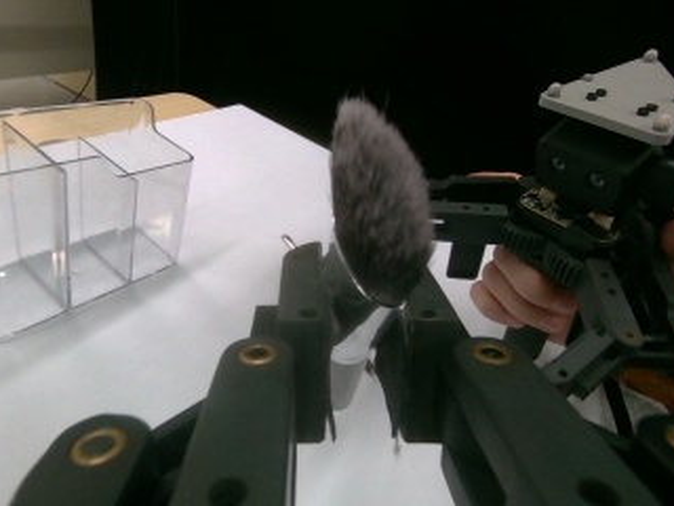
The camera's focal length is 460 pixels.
Question: What's the camera depth reading for the organizer located at (49,211)? Answer in a sentence.
Answer: That's 8.4 in.

Question: Estimate, in the real 3D scene, the distance from the point at (154,460) to the organizer located at (49,211). Tell me briefly.
Answer: Roughly 7.8 in.

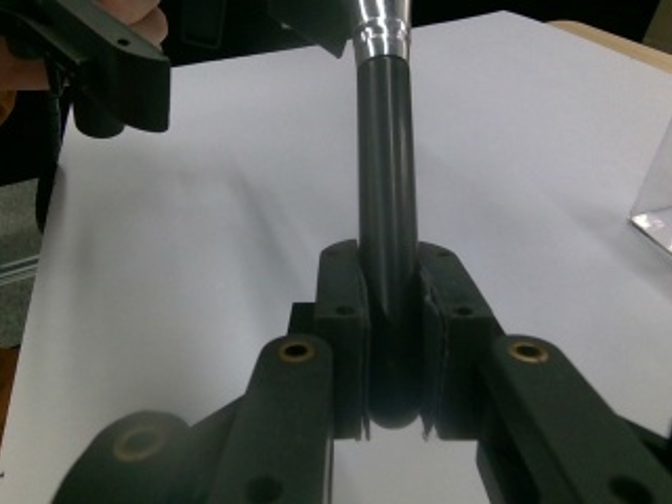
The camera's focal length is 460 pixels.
Question: What's the camera depth reading for the point at (664,227)? Answer in a sentence.
Answer: That's 8.9 in.

Question: Estimate, in the real 3D scene, the distance from the point at (664,227) to the point at (36,311). Tell me briefly.
Answer: Roughly 12.5 in.

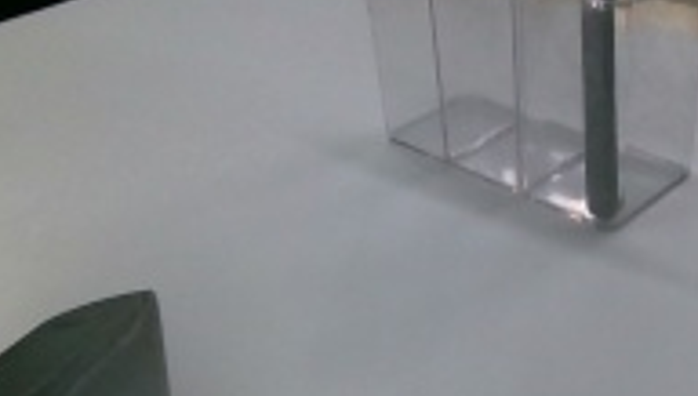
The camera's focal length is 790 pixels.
Question: What's the camera depth reading for the point at (634,383)? Answer in a sentence.
Answer: That's 8.4 in.

Question: Estimate, in the real 3D scene, the distance from the point at (63,12) to the point at (56,139). Tell me briefly.
Answer: Roughly 8.6 in.

